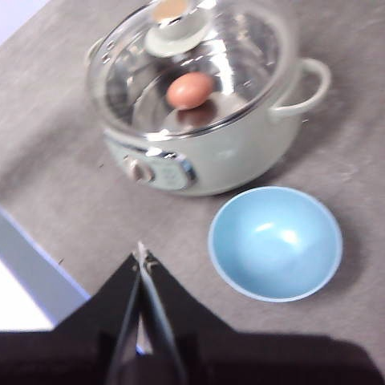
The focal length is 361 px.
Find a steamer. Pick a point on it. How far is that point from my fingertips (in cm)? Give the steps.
Where the fingertips would meet: pixel (141, 261), depth ≈ 13.4 cm
Steamer: pixel (216, 153), depth ≈ 36.6 cm
Forward = object depth - fingertip depth = 36.6 - 13.4 = 23.2 cm
Right of the fingertips ≈ 7.5 cm
Down from the fingertips ≈ -6.4 cm
Distance = √(forward² + right² + down²) = √(23.2² + 7.5² + (-6.4)²) = 25.2 cm
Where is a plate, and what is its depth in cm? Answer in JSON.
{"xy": [276, 243], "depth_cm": 39.1}
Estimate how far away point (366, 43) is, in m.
0.50
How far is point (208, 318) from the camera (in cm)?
8.6
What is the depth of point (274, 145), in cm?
39.5
